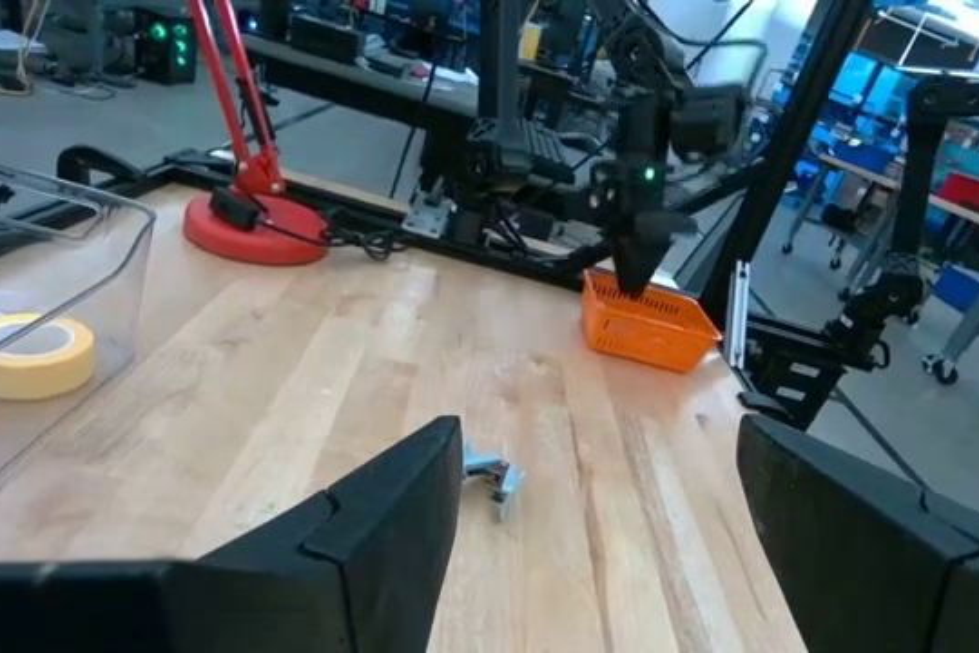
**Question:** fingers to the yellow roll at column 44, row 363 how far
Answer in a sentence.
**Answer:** The yellow roll at column 44, row 363 lies roughly 39.5 cm from the fingertips.

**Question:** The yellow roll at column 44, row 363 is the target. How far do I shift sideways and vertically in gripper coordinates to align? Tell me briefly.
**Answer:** Go 31.3 cm left and 8.2 cm down.

